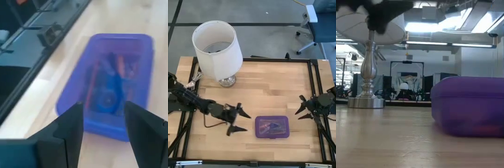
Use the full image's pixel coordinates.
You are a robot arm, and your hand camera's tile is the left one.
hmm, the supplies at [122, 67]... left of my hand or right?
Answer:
Right.
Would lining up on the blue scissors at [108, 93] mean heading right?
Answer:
Yes.
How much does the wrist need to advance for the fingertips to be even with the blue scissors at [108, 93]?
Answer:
168 millimeters.
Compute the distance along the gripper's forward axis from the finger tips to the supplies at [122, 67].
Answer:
217 millimeters.
